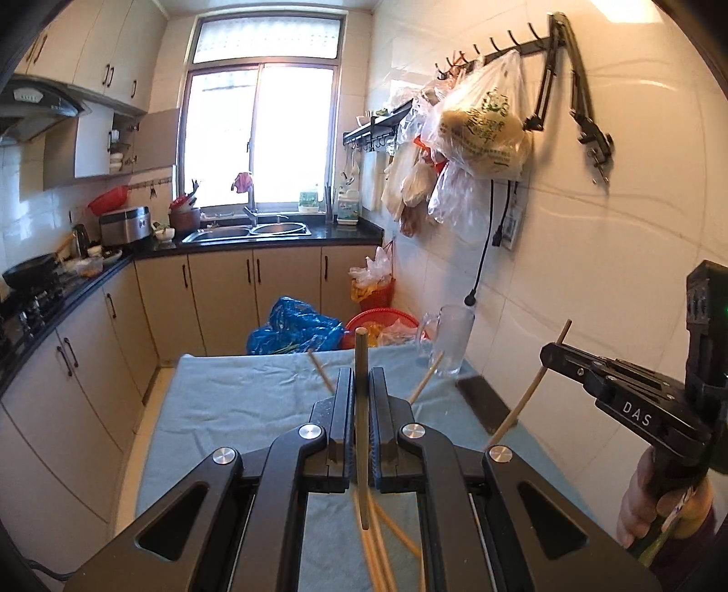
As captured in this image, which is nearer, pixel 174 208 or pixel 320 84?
pixel 174 208

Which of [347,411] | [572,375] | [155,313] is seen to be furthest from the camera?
[155,313]

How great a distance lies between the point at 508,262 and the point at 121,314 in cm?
164.8

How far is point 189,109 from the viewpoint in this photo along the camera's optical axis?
1.37 m

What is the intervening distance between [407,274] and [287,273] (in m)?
0.64

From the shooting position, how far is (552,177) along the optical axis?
48.4 centimetres

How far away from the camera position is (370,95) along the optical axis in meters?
1.54

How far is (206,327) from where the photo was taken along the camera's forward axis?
4.780ft

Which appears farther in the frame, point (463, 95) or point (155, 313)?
point (155, 313)

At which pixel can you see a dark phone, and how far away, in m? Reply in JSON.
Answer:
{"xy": [485, 403], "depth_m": 0.525}

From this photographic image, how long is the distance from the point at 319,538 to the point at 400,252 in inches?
48.54

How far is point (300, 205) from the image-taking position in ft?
6.18

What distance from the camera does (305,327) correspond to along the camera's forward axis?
3.124 feet

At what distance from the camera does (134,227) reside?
110.8cm

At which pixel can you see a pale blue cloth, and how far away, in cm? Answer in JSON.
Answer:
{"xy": [255, 401], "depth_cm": 49.5}

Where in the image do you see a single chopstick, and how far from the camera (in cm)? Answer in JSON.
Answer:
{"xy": [362, 428], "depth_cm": 11.6}

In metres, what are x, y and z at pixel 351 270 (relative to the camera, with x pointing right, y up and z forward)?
(-0.053, 0.167, 1.398)

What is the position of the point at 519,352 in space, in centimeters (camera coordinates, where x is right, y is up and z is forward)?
(41.6, -12.8, 64.4)

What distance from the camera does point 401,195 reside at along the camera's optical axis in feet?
3.46

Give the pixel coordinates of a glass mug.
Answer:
[451, 339]

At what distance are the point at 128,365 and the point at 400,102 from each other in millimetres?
1759
